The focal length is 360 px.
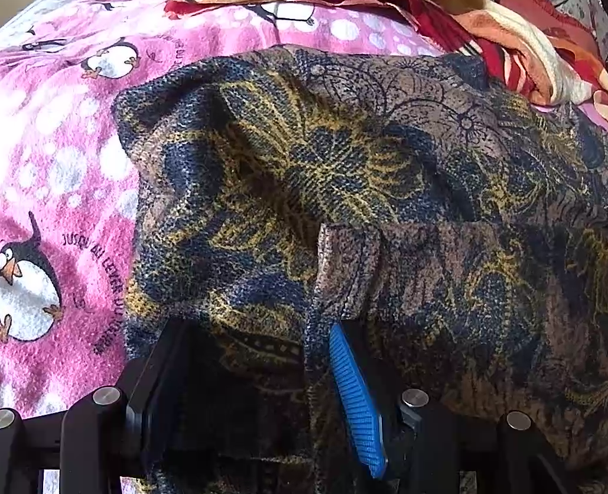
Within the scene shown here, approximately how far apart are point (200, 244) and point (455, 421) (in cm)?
8.7

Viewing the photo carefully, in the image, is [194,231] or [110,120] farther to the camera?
[110,120]

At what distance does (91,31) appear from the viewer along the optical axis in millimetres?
251

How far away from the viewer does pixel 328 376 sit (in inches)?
4.45

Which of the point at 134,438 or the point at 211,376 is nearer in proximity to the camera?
the point at 134,438

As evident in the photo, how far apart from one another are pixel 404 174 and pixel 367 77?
0.152 feet

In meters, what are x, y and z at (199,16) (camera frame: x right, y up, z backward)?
(-0.062, 0.148, -0.192)

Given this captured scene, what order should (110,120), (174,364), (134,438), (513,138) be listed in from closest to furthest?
(134,438) → (174,364) → (110,120) → (513,138)

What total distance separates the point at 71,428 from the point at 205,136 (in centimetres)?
9.4

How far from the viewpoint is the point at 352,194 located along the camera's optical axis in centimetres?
12.6

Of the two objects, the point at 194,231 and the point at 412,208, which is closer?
the point at 194,231

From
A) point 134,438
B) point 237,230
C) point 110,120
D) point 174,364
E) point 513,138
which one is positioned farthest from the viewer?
point 513,138

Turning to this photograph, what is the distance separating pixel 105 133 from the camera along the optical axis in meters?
0.139

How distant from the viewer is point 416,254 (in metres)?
0.128

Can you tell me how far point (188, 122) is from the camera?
112 mm

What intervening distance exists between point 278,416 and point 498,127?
16.9cm

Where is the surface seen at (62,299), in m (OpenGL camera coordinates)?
(-0.088, -0.020, -0.112)

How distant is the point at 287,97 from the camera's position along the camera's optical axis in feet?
0.403

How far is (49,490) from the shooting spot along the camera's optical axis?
8.1 cm

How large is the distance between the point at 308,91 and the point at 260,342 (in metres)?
0.090

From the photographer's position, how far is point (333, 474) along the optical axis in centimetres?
9.7

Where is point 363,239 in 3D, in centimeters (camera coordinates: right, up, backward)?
(1.9, 0.2, -11.8)

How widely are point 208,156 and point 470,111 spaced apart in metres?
0.124
